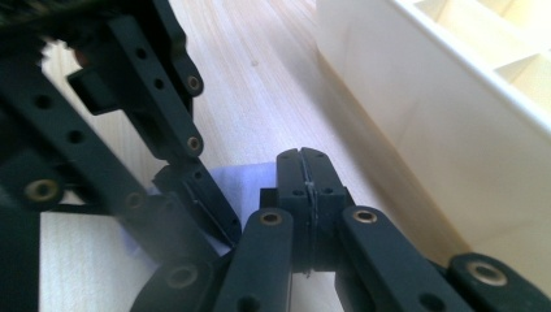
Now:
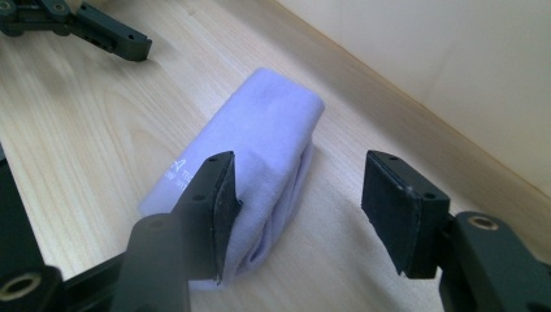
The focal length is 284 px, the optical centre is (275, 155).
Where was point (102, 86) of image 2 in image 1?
hidden
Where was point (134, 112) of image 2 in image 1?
hidden
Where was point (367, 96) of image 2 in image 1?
[411, 214]
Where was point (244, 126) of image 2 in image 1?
hidden
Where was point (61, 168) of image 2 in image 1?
hidden
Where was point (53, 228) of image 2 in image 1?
[59, 255]
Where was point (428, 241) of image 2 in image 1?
on the gripper
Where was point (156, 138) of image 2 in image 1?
hidden
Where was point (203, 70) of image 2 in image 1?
[249, 131]
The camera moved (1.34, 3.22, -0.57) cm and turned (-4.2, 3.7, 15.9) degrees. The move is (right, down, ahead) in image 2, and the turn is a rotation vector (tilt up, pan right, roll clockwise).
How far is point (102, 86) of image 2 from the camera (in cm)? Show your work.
Match in image 1: hidden, so can't triangulate
Estimated depth ≈ 18.5 cm
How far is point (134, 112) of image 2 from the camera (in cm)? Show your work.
Match in image 1: hidden, so can't triangulate
Estimated depth ≈ 17.2 cm
